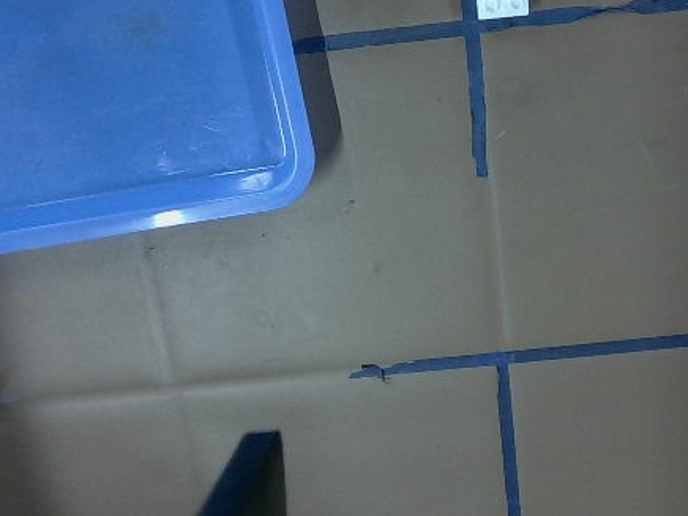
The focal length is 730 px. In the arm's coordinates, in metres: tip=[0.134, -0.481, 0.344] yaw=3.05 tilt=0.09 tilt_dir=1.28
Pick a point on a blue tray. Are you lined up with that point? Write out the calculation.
Blue tray: pixel (120, 92)
Spot straight below the gripper: (476, 172)
Offset right in the picture ~ -0.238 m
Offset up in the picture ~ 0.059 m
Picture right, in the arm's axes = (cos(yaw), sin(yaw)) = (cos(3.05), sin(3.05)) = (-0.996, 0.091)
Picture up, in the arm's axes = (-sin(yaw), cos(yaw)) = (-0.091, -0.996)
Move = offset right * picture right + offset up * picture up = -0.238 * (-0.996, 0.091) + 0.059 * (-0.091, -0.996) = (0.232, -0.080) m
Target = tip + move = (0.134, -0.481) + (0.232, -0.080) = (0.366, -0.561) m
Distance to move = sqrt(0.232**2 + (-0.080)**2) = 0.245 m
Lined up (within 0.02 m)? 0.245 >= 0.02, so no
